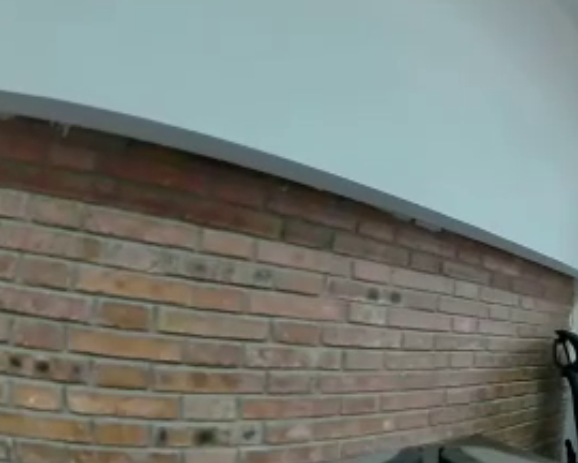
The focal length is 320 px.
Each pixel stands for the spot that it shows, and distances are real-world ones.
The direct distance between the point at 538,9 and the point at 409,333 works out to 1.75 metres.
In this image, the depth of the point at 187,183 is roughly 0.76 metres.
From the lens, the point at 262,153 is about 0.68 metres away.
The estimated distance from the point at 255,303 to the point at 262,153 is 0.32 metres.
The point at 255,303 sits 0.74 metres from the camera.
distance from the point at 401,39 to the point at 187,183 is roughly 0.66 metres
